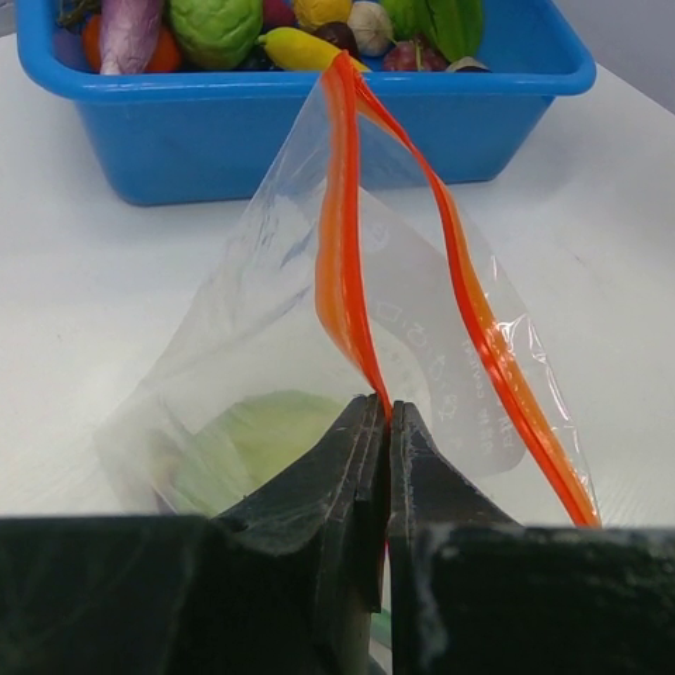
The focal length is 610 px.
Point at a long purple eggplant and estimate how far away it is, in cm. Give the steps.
Pixel: (130, 34)
Endpoints: (100, 37), (158, 37)
Span in the image = 158 − 100 = 58 px
Real span ≈ 3.5 cm
Depth = focal length × real span ÷ span in the image = 610 × 3.5 ÷ 58 = 36.8 cm
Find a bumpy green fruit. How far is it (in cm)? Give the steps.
Pixel: (213, 34)
Endpoints: (175, 35), (258, 35)
Span in the image = 258 − 175 = 83 px
Real span ≈ 5.9 cm
Depth = focal length × real span ÷ span in the image = 610 × 5.9 ÷ 83 = 43.4 cm
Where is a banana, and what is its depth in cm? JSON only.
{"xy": [298, 52], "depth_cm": 46.2}
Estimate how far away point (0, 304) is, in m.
0.384
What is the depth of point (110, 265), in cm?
41.8
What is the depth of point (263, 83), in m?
0.364
